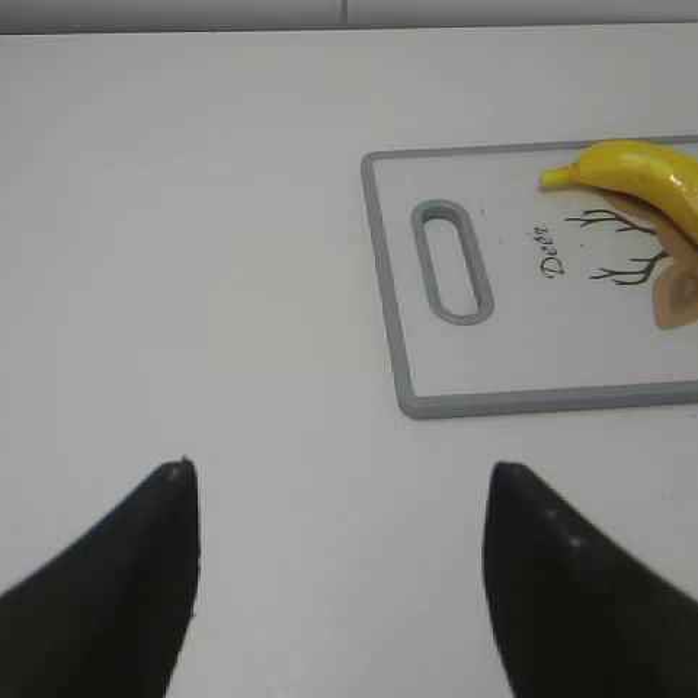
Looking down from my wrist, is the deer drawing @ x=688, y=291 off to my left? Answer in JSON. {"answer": false}
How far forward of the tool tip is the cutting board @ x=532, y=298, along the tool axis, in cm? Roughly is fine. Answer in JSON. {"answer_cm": 32}
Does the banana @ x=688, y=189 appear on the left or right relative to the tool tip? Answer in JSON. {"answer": "right"}
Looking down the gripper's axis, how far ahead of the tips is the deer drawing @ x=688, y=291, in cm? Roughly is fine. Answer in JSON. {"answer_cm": 32}
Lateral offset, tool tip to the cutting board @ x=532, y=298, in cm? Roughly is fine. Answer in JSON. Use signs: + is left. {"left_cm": -12}
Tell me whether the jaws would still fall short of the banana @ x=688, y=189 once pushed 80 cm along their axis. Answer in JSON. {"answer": false}
